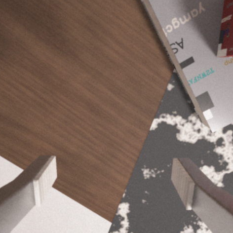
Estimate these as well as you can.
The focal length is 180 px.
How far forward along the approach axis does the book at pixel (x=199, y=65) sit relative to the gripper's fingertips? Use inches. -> 4.8 in
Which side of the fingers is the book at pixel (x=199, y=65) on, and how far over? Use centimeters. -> right: 10.0 cm
